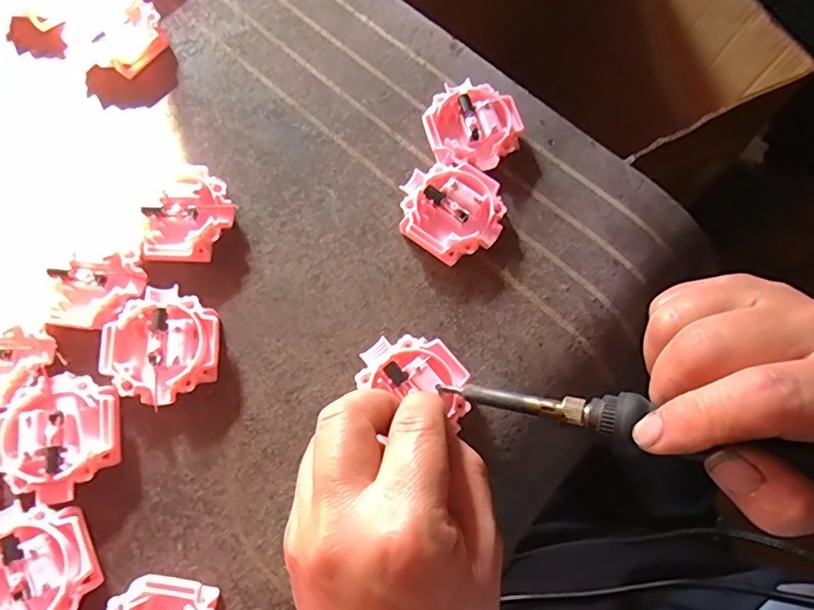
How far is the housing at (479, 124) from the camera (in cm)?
30.3
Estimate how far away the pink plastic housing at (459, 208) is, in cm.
28.6
